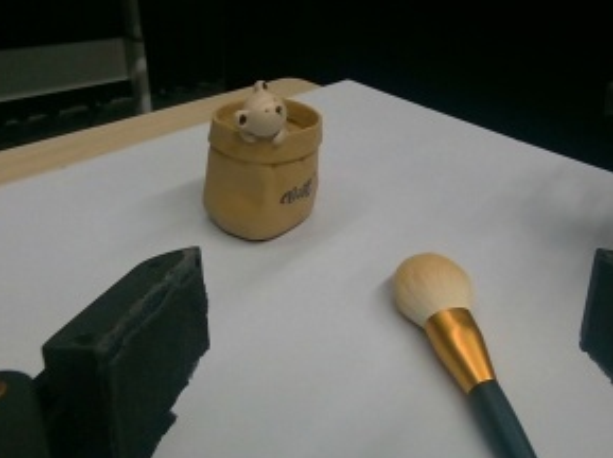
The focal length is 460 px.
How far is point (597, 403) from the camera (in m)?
0.251
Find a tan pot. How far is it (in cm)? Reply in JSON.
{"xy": [259, 196], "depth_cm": 30.1}
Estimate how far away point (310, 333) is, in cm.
26.4
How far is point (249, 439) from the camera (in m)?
0.208
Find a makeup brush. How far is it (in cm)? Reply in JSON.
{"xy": [433, 289], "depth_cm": 26.6}
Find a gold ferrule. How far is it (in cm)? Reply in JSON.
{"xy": [452, 329], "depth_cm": 25.0}
